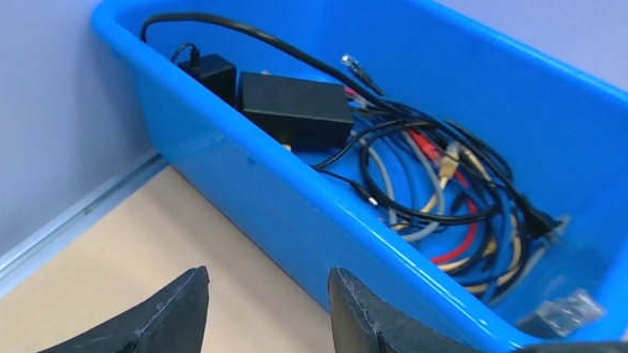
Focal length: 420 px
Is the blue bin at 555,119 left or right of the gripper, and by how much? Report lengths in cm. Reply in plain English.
The side offset from the fingertips to the blue bin at 555,119 works out to 25.1 cm right.
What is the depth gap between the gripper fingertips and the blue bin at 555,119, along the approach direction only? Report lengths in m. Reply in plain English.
In the gripper's forward direction, the gap from the tips to the blue bin at 555,119 measures 0.235 m.
